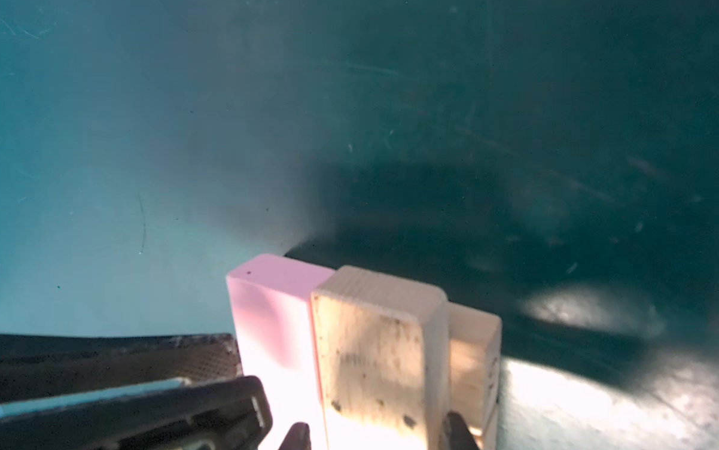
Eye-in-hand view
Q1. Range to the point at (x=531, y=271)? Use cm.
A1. 9.3

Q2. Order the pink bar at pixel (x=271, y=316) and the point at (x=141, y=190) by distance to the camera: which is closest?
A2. pink bar at pixel (x=271, y=316)

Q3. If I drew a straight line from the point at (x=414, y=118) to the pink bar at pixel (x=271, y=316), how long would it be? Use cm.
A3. 5.9

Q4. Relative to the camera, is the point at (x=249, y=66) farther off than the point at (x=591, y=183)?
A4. yes

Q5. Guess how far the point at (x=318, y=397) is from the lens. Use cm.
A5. 10.3

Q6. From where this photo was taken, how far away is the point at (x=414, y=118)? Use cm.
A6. 9.7

